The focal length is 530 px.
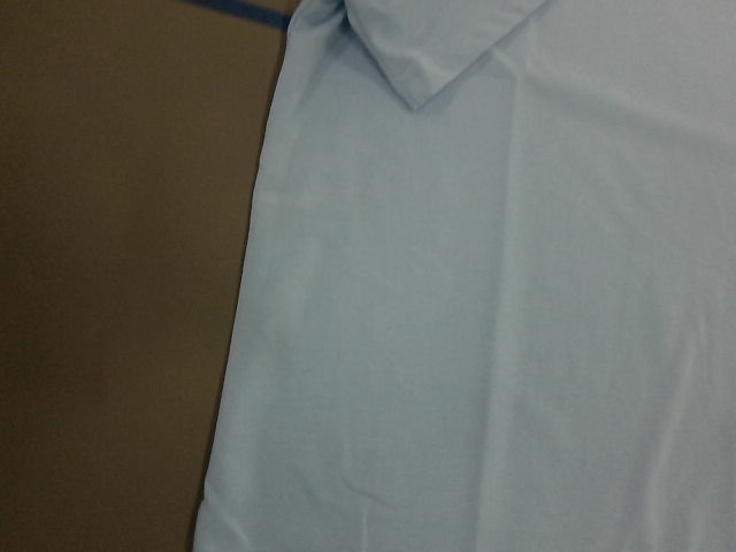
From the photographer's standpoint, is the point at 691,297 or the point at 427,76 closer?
the point at 427,76

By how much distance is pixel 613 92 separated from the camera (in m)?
0.33

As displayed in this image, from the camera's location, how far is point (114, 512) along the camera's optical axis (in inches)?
8.96

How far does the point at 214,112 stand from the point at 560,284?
20.8 centimetres

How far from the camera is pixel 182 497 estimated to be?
0.776ft

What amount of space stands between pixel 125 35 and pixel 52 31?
32mm

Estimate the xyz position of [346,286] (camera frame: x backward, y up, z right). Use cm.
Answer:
(-26.8, -0.4, -1.1)

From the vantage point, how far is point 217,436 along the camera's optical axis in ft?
0.80

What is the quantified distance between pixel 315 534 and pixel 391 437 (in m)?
0.06

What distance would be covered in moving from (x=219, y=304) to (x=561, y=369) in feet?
0.62

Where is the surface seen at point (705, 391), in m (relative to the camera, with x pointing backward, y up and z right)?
(-0.324, -0.068, 0.205)

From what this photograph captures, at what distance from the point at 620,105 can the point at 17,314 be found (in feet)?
1.14

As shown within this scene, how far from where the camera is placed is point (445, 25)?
299 millimetres

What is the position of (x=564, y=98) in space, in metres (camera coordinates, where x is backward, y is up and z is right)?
(-0.323, 0.109, 0.118)

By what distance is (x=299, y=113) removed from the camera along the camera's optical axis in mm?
272

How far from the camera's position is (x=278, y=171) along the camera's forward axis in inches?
10.43

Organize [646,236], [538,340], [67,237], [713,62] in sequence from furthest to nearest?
[713,62] > [646,236] > [538,340] > [67,237]

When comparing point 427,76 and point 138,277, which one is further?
point 427,76

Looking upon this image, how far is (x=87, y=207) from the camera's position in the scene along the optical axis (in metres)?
0.24

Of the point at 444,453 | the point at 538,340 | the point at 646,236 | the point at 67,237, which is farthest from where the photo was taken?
the point at 646,236

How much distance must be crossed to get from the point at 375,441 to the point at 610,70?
268 millimetres

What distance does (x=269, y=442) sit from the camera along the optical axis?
0.25 metres

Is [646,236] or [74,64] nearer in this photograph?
[74,64]
